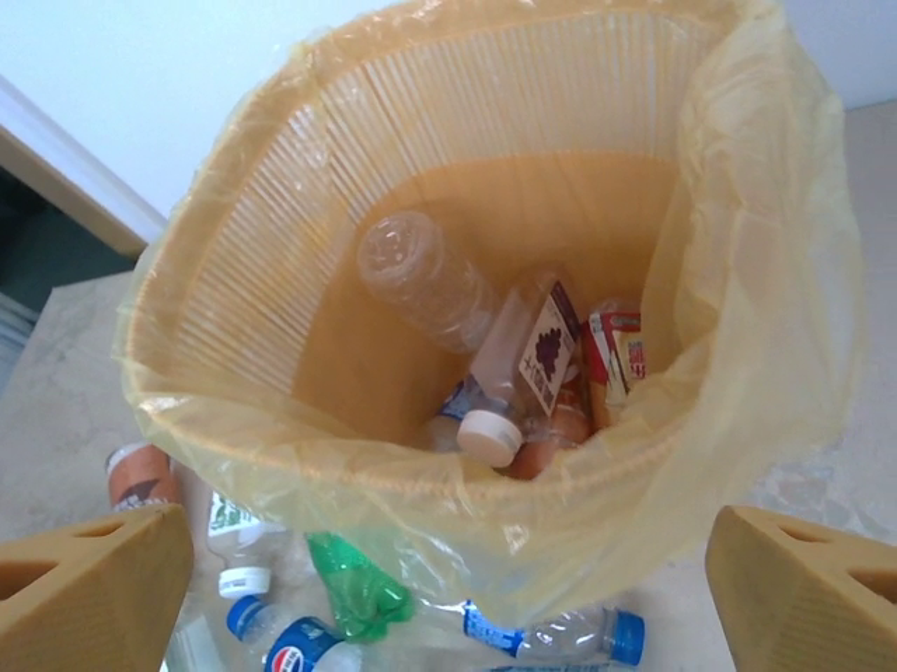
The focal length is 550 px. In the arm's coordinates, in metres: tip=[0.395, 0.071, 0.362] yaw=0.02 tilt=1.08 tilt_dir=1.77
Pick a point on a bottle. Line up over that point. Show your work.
Bottle: at (412, 269)
Where the gripper would land: (517, 579)
Offset right in the image ≈ -0.081 m
Offset up in the image ≈ 0.206 m
Image right, in the arm's axes = (cos(yaw), sin(yaw)) = (cos(0.02), sin(0.02)) = (1.000, 0.020)
Image up, in the arm's axes = (-sin(yaw), cos(yaw)) = (-0.020, 1.000)
Move = offset right × image right + offset up × image up = -0.081 × (1.000, 0.020) + 0.206 × (-0.020, 1.000) = (-0.085, 0.204) m
New position = tip + move = (0.395, 0.071) + (-0.085, 0.204) = (0.310, 0.275) m
Distance to move = √((-0.085)² + 0.204²) = 0.221 m
Lined up to begin with (within 0.02 m)? 0.221 ≥ 0.02, so no
